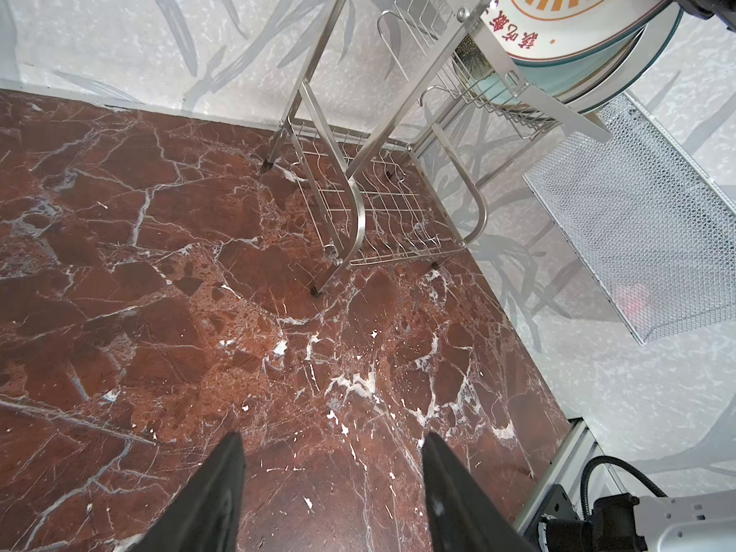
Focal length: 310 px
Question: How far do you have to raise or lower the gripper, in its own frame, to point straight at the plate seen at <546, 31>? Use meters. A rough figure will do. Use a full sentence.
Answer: The up/down move of the end effector in its own frame that lines it up with the plate seen at <546, 31> is 0.15 meters up.

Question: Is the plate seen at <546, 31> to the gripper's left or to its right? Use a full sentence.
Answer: Aligning the TCP with the plate seen at <546, 31> requires a shift to the right.

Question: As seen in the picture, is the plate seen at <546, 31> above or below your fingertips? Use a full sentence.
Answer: In the picture, the plate seen at <546, 31> is above the fingertips.

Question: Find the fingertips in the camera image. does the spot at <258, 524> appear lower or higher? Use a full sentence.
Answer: The spot at <258, 524> is lower in the camera image.

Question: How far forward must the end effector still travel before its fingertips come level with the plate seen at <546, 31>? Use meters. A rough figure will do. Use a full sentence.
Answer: Along the tool axis, the plate seen at <546, 31> sits beyond the tool tip by 0.30 meters.

